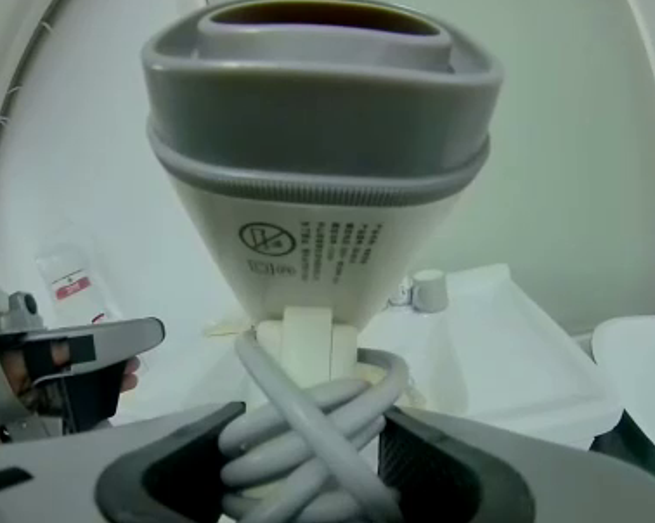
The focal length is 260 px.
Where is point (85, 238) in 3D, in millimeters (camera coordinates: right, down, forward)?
(-1270, -151, 1082)

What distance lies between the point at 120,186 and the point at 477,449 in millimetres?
1308

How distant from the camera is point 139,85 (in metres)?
0.763

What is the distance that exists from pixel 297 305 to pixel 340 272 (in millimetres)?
25

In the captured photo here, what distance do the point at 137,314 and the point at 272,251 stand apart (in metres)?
1.435

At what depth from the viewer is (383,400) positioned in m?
0.087

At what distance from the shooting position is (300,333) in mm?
93

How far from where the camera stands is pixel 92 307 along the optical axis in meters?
1.090

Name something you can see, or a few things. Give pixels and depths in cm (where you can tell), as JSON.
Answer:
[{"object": "grey cord", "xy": [302, 447]}, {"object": "hair dryer", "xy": [317, 194], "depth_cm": 5.7}]

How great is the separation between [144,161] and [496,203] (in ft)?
4.045

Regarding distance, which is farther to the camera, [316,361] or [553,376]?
[553,376]

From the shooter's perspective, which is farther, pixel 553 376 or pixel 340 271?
pixel 553 376

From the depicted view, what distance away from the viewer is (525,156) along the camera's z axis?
0.680 m

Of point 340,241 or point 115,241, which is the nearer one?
point 340,241

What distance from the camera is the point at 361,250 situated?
0.234ft

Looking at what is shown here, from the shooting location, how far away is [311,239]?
6.8 centimetres

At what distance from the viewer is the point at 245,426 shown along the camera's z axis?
7.8cm

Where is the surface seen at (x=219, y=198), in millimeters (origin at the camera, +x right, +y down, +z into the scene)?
(-26, -16, 60)
